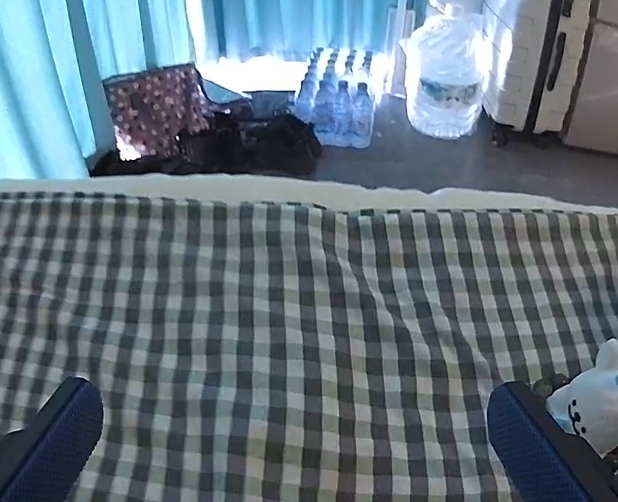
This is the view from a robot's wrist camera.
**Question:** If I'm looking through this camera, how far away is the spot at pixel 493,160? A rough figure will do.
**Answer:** Roughly 148 centimetres from the viewpoint.

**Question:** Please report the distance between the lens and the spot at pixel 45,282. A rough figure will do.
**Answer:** It's about 29 centimetres away.

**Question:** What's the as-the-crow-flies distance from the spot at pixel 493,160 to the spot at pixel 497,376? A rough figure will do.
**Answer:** Straight line: 139 centimetres.

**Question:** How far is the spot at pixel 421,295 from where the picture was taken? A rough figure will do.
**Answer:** Approximately 29 centimetres.

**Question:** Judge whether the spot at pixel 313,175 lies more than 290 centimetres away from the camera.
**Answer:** no

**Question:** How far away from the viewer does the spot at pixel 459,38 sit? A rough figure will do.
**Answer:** I'd estimate 136 centimetres.

